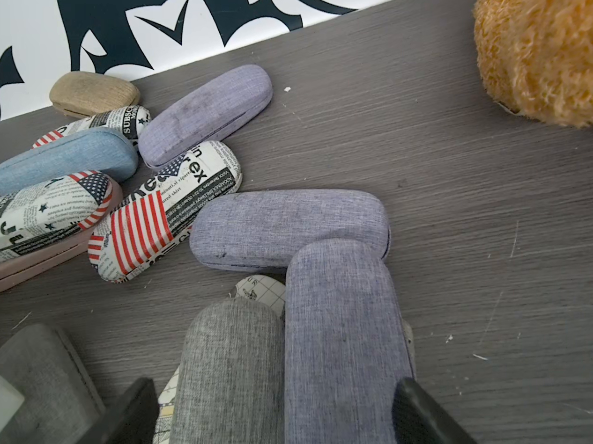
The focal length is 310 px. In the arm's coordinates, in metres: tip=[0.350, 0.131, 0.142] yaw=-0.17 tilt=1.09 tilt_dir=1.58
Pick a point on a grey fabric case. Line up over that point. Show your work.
Grey fabric case: pixel (222, 105)
Spot straight below the gripper: (321, 408)
Gap right in the image ≈ -0.091 m
Gap up in the image ≈ 0.254 m
Image right, in the arm's axes = (cos(yaw), sin(yaw)) = (cos(-0.17), sin(-0.17)) = (0.986, -0.169)
Image up, in the arm's axes = (-sin(yaw), cos(yaw)) = (0.169, 0.986)
Move = gap right × image right + gap up × image up = -0.091 × (0.986, -0.169) + 0.254 × (0.169, 0.986) = (-0.047, 0.266) m
Target = tip + move = (0.350, 0.131) + (-0.047, 0.266) = (0.303, 0.397) m
Distance to move = √((-0.047)² + 0.266²) = 0.270 m
Lined up before moving (within 0.02 m)? 0.270 ≥ 0.02, so no
